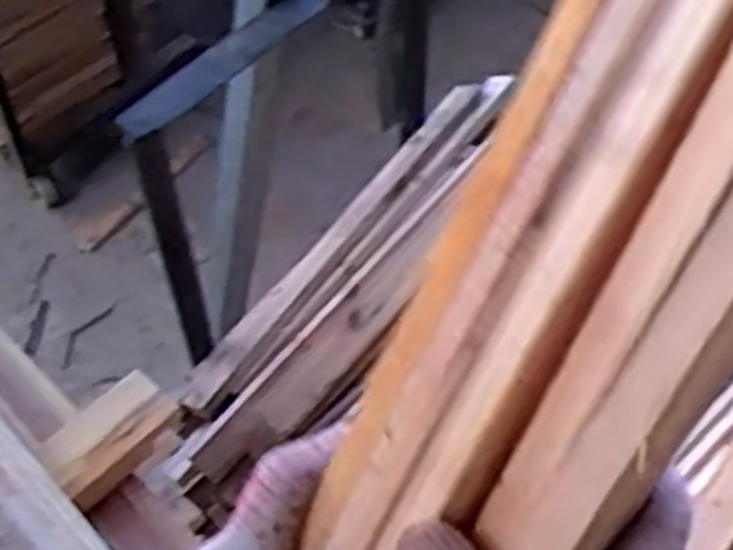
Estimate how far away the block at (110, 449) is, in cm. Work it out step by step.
Edge pixels: (58, 484), (162, 392)
Real size ≈ 8.7 cm
Size in the image = √((162 − 58)² + (484 − 392)²) = 139 px
Focal length ≈ 1020 px
Distance = focal length × real size / size in the image = 1020 × 8.7 / 139 = 63.8 cm
